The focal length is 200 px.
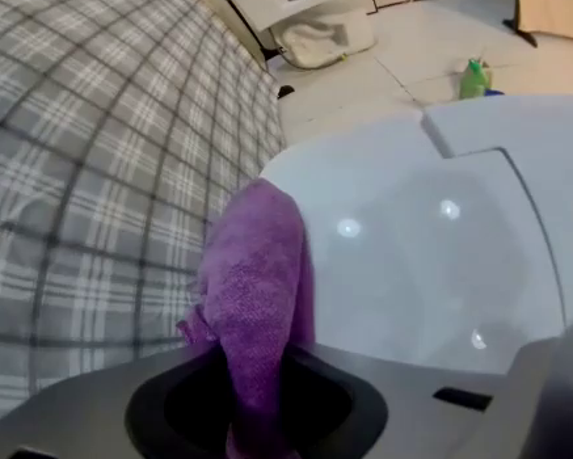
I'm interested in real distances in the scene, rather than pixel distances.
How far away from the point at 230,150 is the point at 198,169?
0.407 ft

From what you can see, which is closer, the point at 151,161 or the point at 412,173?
the point at 412,173

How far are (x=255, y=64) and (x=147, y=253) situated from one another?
3.150ft

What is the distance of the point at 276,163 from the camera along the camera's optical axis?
159 mm

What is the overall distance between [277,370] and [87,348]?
14.5cm

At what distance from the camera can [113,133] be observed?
149 mm

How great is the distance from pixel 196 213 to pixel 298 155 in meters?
0.158

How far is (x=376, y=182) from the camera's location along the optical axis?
0.125 metres

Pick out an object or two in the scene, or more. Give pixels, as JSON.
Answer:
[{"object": "glossy lid", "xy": [446, 248]}, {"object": "purple cloth", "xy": [256, 286]}]

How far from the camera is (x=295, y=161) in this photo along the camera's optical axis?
0.152 metres

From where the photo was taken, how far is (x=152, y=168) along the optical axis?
191mm

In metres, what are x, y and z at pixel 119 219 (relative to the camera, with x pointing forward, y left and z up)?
(0.142, 0.152, 0.011)

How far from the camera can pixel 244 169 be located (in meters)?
0.403

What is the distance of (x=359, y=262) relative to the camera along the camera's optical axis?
112mm

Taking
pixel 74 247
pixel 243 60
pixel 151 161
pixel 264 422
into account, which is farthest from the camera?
pixel 243 60

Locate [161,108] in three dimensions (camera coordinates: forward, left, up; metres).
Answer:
(0.222, 0.169, 0.178)

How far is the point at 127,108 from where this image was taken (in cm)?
16.9

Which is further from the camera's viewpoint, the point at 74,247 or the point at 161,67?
the point at 161,67
